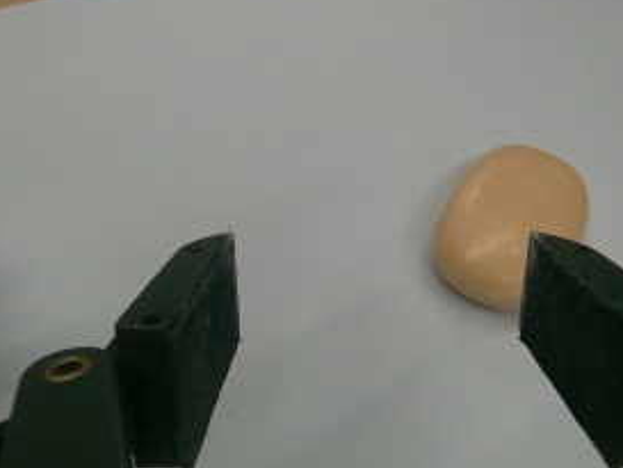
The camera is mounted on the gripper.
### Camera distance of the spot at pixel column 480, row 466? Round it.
about 6 in

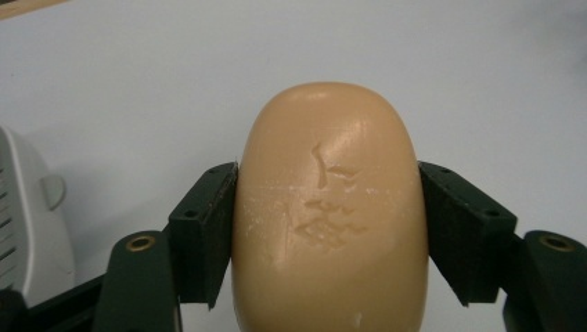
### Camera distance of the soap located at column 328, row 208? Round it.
about 3 in

